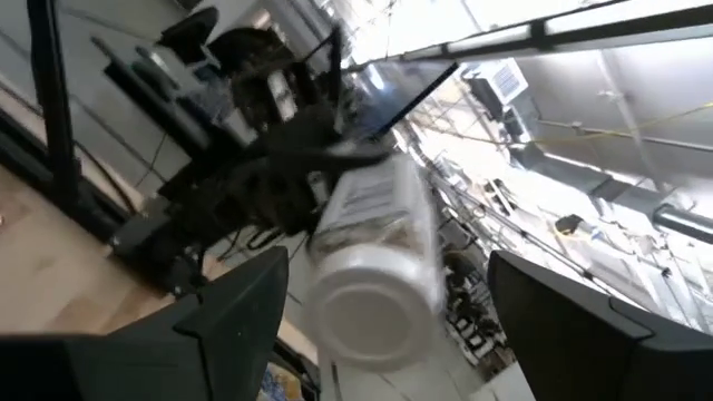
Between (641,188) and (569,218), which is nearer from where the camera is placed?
(641,188)

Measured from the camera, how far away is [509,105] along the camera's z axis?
3.576 metres

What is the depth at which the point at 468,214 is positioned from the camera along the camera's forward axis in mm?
5134

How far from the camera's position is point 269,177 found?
26.4cm

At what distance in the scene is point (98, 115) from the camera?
96.39 inches

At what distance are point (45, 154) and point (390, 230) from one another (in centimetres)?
58.9

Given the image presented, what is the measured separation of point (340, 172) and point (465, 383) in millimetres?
5350

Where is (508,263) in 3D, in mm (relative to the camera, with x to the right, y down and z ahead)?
(39, 16, 94)

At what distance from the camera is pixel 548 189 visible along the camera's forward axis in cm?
421.6

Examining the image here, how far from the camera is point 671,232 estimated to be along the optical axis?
3.076 meters

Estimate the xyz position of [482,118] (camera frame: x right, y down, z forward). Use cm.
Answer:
(144.0, -95.6, 412.4)

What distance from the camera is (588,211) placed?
377.6 cm

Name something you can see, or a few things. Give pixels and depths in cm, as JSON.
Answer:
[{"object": "jar", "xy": [373, 256], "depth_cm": 11.3}]

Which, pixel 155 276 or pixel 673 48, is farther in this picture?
pixel 673 48

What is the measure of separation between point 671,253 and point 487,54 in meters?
2.894

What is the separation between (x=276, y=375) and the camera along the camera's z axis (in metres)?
0.532

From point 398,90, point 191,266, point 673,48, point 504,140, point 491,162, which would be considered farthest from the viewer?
point 491,162

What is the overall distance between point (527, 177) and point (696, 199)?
1.648 m
